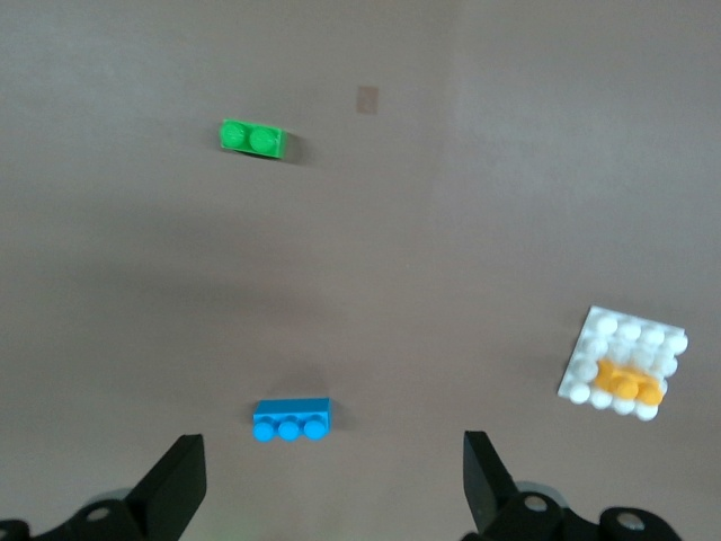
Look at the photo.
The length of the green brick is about 7cm.
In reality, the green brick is 3cm wide.
